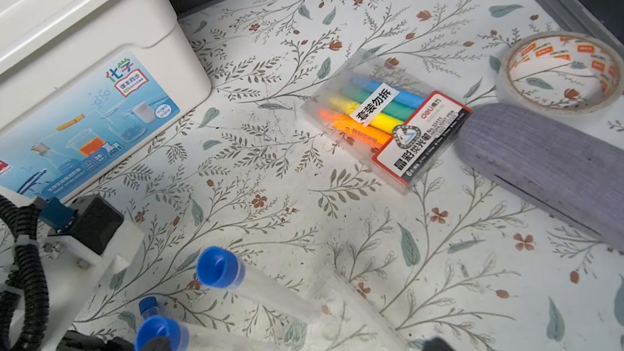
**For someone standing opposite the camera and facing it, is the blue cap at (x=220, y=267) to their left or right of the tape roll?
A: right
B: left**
A

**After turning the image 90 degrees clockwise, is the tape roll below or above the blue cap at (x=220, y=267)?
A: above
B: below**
B

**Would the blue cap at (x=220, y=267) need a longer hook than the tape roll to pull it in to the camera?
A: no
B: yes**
A

